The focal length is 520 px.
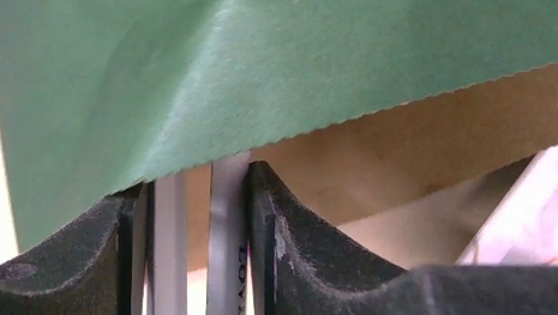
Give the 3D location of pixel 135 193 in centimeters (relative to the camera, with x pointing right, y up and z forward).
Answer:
(-3.2, -0.8, 11.3)

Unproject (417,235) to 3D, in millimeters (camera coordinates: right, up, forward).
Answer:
(54, -30, 218)

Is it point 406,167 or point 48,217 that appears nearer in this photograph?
point 48,217

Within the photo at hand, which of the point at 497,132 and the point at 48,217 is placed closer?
the point at 48,217

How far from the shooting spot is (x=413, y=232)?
0.717 ft

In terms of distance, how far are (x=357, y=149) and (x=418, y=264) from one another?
0.051 m

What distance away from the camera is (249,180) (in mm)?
135

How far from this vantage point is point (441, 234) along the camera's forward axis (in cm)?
21.5

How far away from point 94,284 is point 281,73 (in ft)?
0.239

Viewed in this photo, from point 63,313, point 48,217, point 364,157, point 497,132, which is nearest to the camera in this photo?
point 63,313

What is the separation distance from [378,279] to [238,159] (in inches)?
2.44

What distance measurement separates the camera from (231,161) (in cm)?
13.0

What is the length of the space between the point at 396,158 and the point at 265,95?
10.8cm

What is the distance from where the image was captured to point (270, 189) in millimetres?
120

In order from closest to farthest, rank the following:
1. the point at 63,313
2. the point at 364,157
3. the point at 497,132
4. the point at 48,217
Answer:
the point at 63,313 → the point at 48,217 → the point at 497,132 → the point at 364,157

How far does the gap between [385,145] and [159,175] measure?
0.123 m

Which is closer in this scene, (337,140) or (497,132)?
(497,132)

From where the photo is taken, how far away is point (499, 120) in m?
0.201

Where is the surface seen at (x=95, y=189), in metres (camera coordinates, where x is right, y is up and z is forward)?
(-0.050, -0.009, 0.137)

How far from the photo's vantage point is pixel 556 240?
0.200 metres

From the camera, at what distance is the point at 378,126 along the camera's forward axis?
0.723ft

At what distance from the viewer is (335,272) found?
0.075 m

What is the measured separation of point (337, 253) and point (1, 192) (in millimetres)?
284
